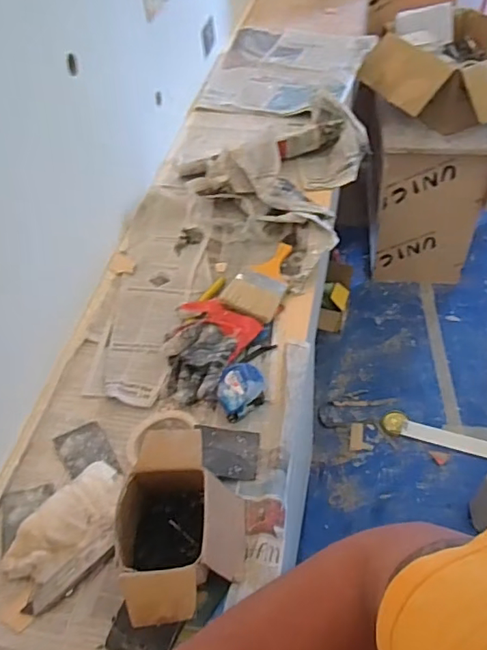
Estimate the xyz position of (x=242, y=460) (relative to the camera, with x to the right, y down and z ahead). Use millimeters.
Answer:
(-1, 200, 759)

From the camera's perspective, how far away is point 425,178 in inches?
70.78

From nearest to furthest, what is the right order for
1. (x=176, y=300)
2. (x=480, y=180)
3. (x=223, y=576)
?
(x=223, y=576), (x=176, y=300), (x=480, y=180)

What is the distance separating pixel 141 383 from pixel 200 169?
56.0cm

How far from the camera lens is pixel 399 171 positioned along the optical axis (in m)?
1.797

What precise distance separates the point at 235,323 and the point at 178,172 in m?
0.482

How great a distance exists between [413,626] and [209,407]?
1.928 ft

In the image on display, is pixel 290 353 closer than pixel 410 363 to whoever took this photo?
Yes

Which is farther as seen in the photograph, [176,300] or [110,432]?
[176,300]

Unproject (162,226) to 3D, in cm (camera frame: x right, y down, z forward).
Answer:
(-16.0, -19.3, 111.9)

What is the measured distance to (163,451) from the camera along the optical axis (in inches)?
26.59

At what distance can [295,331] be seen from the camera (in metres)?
0.930

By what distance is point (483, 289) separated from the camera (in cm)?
204.1

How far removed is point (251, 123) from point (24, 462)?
997 mm

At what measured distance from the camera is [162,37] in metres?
1.268

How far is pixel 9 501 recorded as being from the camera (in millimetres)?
746

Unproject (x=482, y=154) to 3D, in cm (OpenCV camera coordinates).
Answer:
(77.4, -54.1, 170.5)

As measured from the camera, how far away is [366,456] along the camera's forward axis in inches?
63.53

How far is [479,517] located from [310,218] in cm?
104.4

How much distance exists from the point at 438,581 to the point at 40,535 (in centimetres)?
56.8

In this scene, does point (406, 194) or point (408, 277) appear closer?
point (406, 194)

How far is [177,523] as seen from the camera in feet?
2.173

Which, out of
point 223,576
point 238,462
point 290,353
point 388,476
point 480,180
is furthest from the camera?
point 480,180
